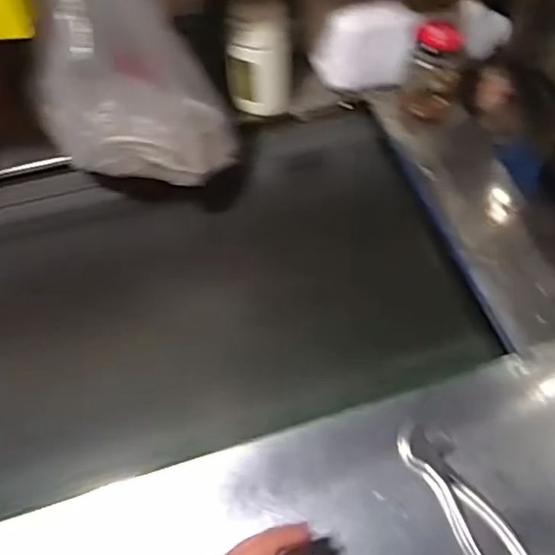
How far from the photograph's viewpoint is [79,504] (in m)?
0.606

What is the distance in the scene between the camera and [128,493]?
60.7 centimetres

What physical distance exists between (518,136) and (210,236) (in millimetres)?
545

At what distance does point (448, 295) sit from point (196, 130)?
15.33 inches

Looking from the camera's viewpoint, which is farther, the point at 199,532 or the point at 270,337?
the point at 270,337

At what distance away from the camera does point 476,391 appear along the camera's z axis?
2.209 ft

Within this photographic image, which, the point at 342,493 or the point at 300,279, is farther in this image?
the point at 300,279

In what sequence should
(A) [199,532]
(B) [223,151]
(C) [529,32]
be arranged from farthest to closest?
1. (C) [529,32]
2. (B) [223,151]
3. (A) [199,532]

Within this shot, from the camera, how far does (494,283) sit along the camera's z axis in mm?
748

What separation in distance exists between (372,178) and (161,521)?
0.550 meters

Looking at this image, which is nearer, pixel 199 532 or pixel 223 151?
pixel 199 532

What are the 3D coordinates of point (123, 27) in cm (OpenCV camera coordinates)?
(-15.1, -25.0, 65.7)

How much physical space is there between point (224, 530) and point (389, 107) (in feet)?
2.143

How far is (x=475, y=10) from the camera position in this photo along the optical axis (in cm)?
91.4

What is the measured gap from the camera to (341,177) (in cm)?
91.2

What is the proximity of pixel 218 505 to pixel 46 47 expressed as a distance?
502 mm

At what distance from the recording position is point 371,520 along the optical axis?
599 mm

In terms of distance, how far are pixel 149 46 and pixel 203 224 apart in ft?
0.823

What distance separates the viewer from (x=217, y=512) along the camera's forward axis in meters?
0.607

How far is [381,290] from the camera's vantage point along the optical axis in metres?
0.871

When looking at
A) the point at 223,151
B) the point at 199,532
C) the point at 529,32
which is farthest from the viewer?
the point at 529,32

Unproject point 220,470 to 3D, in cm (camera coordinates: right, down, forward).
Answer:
(-5.6, 19.9, 61.9)

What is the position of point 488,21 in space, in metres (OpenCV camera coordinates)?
(0.330, -0.393, 0.950)
